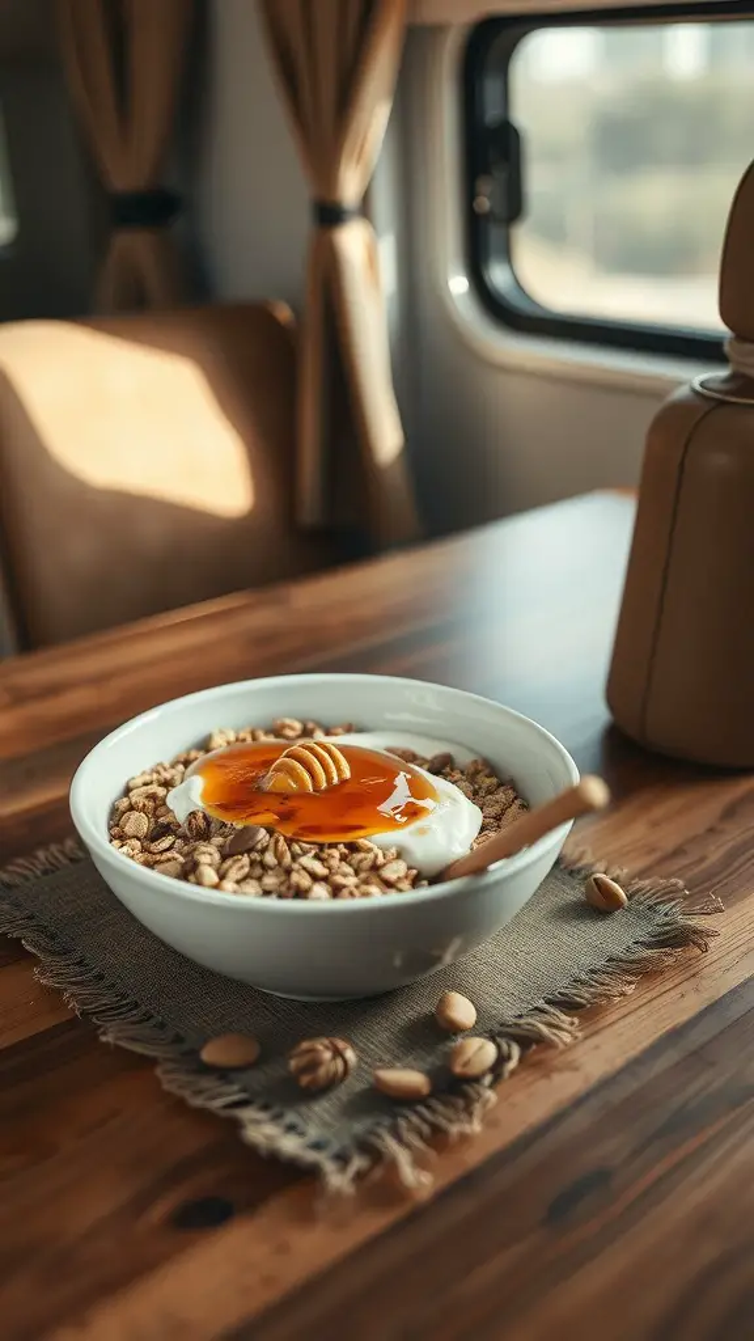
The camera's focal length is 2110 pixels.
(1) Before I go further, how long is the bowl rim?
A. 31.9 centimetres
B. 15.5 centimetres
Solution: B
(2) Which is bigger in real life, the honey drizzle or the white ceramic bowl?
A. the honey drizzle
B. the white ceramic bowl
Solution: B
